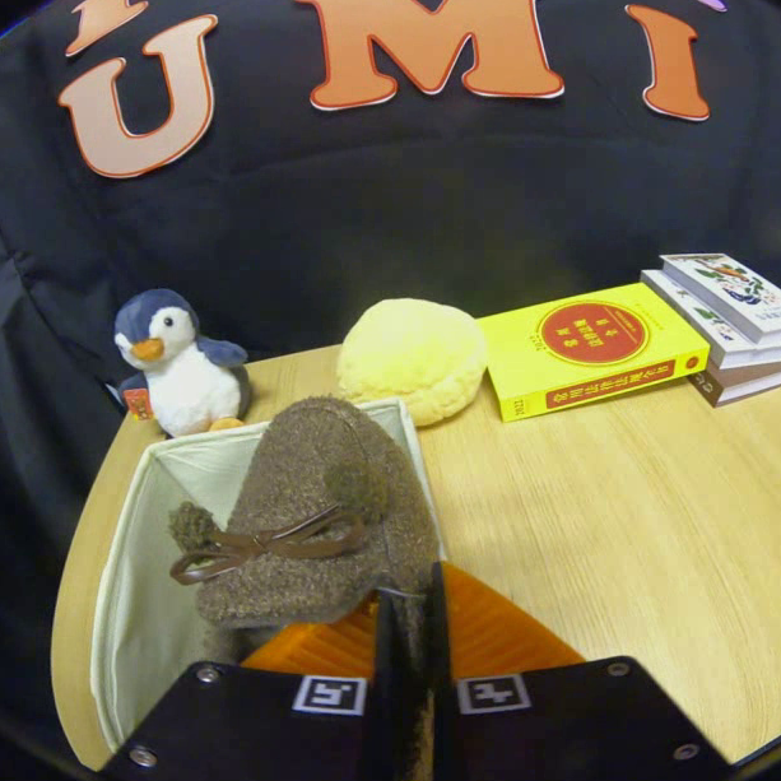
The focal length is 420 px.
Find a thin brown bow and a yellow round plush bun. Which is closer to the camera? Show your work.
Thin brown bow: at (292, 545), depth ≈ 11.9 cm
Yellow round plush bun: at (410, 358), depth ≈ 40.0 cm
Depths: 11.9 < 40.0
Closer to the camera: thin brown bow
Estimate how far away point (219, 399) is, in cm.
45.0
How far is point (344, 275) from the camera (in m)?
0.631
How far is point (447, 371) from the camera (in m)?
0.414
